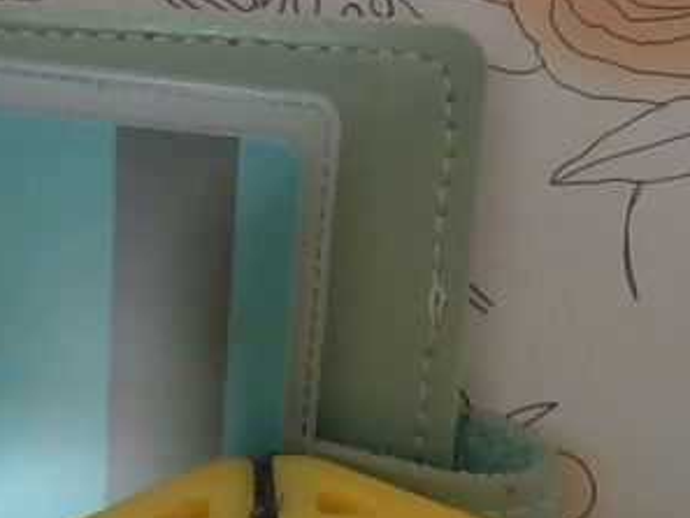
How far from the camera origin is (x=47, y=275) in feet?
0.310

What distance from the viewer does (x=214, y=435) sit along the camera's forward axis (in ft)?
0.320

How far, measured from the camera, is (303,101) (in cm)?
9.0

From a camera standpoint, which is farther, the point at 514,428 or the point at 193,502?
the point at 514,428

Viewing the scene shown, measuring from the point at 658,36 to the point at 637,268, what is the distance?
2.4 centimetres

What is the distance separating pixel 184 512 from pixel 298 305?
0.077ft

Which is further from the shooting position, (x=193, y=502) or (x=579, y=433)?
(x=579, y=433)

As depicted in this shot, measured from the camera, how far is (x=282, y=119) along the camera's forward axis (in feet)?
0.294

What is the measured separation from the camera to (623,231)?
9.7 cm

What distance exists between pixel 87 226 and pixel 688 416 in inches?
2.61

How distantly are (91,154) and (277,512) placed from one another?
0.040m

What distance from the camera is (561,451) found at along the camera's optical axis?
0.104m

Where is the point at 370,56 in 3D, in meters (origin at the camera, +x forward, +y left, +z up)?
(0.091, -0.003, 0.021)

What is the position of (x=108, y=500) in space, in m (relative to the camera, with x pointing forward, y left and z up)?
(0.101, 0.026, -0.026)

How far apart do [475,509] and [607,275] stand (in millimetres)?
28

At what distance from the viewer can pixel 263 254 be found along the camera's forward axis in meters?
0.092

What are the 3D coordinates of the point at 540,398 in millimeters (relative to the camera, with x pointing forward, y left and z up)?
(103, -21, -15)

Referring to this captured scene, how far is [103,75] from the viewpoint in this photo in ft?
0.298

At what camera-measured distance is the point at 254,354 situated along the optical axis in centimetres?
9.5

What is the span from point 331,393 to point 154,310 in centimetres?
2.1
